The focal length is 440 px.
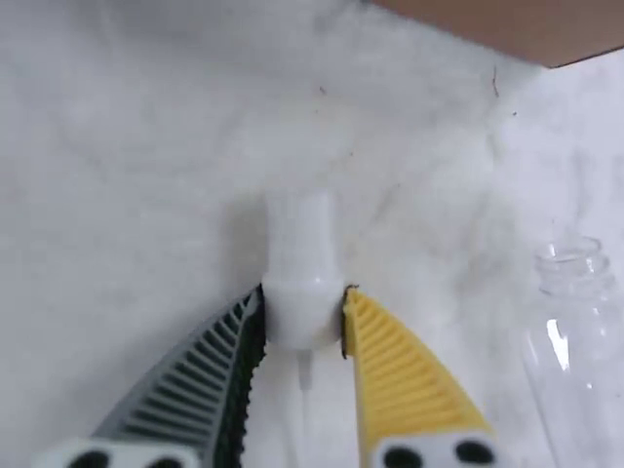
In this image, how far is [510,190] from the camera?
18.3cm

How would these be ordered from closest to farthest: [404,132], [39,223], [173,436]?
[173,436] < [39,223] < [404,132]

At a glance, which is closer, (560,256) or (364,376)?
(364,376)

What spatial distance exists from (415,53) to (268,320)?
0.384 ft

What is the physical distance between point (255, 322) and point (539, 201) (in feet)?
0.44

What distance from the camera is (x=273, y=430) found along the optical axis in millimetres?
151

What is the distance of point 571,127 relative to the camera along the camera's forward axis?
19.1 centimetres

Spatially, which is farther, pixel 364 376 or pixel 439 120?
pixel 439 120

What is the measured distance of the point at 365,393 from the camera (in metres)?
0.09

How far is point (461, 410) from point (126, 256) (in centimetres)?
10.6

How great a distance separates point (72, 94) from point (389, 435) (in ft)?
0.43

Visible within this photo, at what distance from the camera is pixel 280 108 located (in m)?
0.16

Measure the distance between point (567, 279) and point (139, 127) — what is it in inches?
7.10

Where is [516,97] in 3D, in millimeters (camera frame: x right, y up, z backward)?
(85, 57, -182)

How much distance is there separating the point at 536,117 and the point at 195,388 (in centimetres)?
17.2

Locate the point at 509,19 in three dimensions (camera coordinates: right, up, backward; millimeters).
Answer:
(67, 72, -148)

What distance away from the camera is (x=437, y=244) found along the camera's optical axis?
0.17 meters

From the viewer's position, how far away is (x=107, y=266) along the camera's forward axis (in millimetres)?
137

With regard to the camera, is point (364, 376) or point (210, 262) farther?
point (210, 262)

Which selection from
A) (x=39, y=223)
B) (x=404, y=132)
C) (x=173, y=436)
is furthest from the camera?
(x=404, y=132)

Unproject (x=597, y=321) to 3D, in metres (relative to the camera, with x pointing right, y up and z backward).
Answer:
(0.126, -0.038, -0.194)

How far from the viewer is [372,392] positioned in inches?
3.60

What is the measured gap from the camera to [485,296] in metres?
0.18
